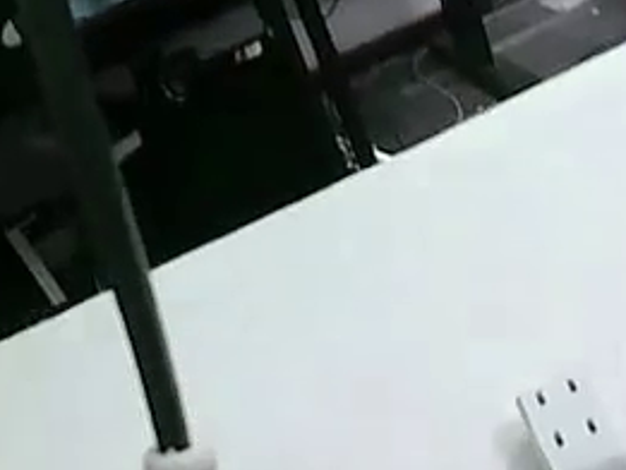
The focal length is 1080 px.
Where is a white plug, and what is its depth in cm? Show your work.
Position in the image: (586, 464)
Opposite edges: (543, 461), (611, 426)
Size in the image = √((611 - 543)² + (461 - 426)²) = 76 px
Physical size ≈ 2.6 cm
Depth = focal length × physical size / size in the image = 1080 × 2.6 / 76 = 36.9 cm
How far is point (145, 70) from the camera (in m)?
1.615
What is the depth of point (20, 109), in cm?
173.7
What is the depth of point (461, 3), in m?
1.914
